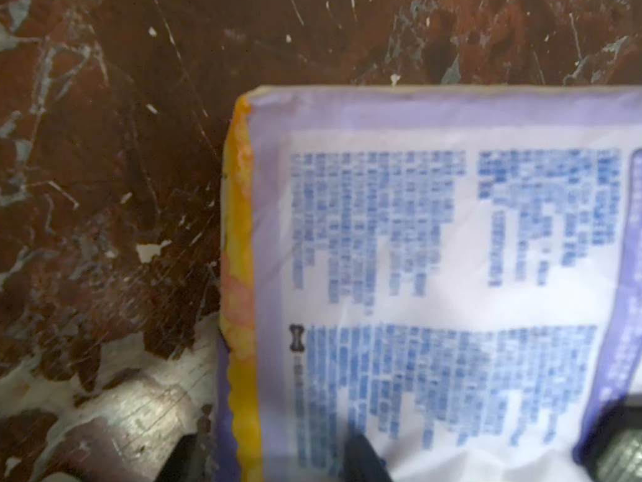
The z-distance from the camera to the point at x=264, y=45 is 12.1 cm.
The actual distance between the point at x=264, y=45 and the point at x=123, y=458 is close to 12.0 cm.
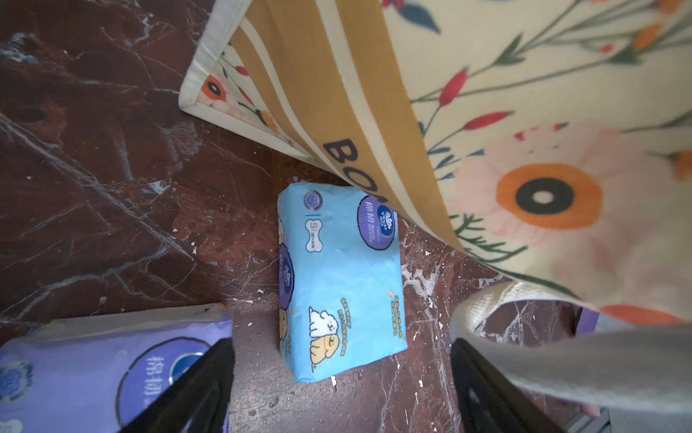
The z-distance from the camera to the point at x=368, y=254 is 19.7 cm.
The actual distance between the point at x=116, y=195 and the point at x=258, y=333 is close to 14.3 cm.
